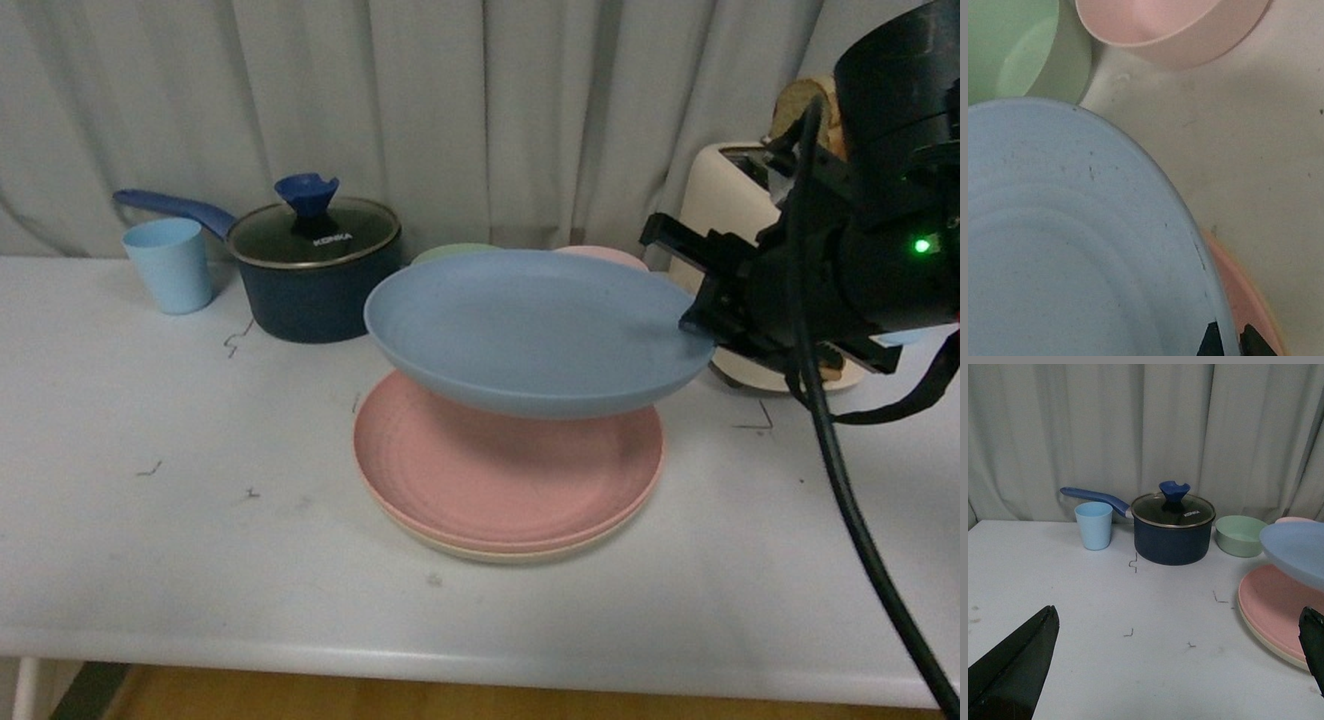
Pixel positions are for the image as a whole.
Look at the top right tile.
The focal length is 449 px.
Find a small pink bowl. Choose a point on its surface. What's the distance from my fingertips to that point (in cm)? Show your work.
Where the fingertips would meet: pixel (1210, 332), depth ≈ 10.0 cm
Small pink bowl: pixel (1169, 1), depth ≈ 27.0 cm
Ahead = object depth − fingertip depth = 27.0 − 10.0 = 17.0 cm
Right of the fingertips ≈ -1.1 cm
Down from the fingertips ≈ -16.3 cm
Distance = √(ahead² + right² + down²) = √(17.0² + (-1.1)² + (-16.3)²) = 23.6 cm
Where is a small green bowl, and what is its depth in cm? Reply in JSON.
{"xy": [1011, 40], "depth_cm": 33.1}
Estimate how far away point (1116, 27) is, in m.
0.26
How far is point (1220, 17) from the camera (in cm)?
22.1
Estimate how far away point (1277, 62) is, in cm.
23.4
